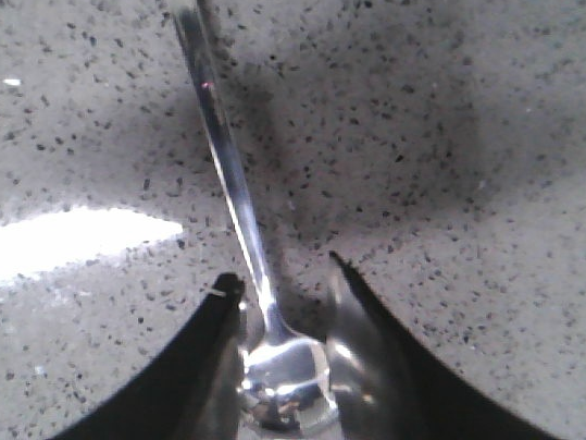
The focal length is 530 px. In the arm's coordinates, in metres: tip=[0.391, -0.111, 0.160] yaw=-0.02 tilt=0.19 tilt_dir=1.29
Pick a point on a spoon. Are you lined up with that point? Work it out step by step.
Spoon: at (288, 402)
Going straight down, the gripper lands at: (283, 242)
Offset right in the picture ≈ 0.000 m
Offset up in the picture ≈ -0.055 m
Picture right, in the arm's axes = (cos(yaw), sin(yaw)) = (cos(-0.02), sin(-0.02)) = (1.000, -0.020)
Picture up, in the arm's axes = (-sin(yaw), cos(yaw)) = (0.020, 1.000)
Move = offset right × picture right + offset up × picture up = 0.000 × (1.000, -0.020) + (-0.055) × (0.020, 1.000) = (-0.001, -0.055) m
Target = tip + move = (0.391, -0.111) + (-0.001, -0.055) = (0.390, -0.166) m
Length of the move = √((-0.001)² + (-0.055)²) = 0.055 m
Lined up (within 0.02 m)? 0.055 ≥ 0.02, so no
